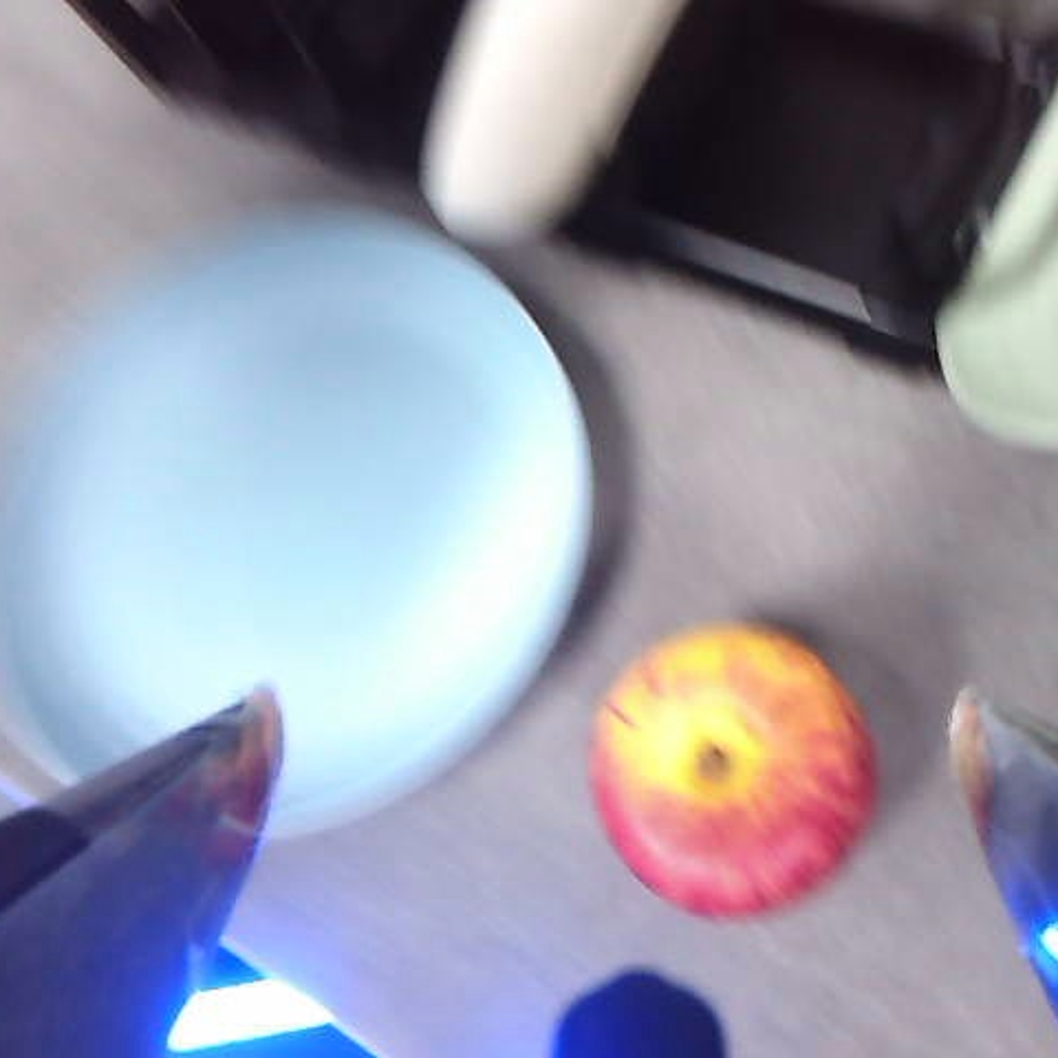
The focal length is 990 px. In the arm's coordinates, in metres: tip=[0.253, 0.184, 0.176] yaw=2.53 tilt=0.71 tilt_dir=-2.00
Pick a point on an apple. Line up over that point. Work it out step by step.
Apple: at (737, 763)
Where the gripper would land: (686, 779)
Offset right in the image ≈ 0.012 m
Offset up in the image ≈ 0.004 m
Image right, in the arm's axes = (cos(yaw), sin(yaw)) = (cos(2.53), sin(2.53)) = (-0.819, 0.574)
Image up, in the arm's axes = (-sin(yaw), cos(yaw)) = (-0.574, -0.819)
Move = offset right × image right + offset up × image up = 0.012 × (-0.819, 0.574) + 0.004 × (-0.574, -0.819) = (-0.012, 0.004) m
Target = tip + move = (0.253, 0.184) + (-0.012, 0.004) = (0.241, 0.188) m
Distance to move = √((-0.012)² + 0.004²) = 0.013 m
Lined up before moving (within 0.02 m)? 0.013 < 0.02, so yes
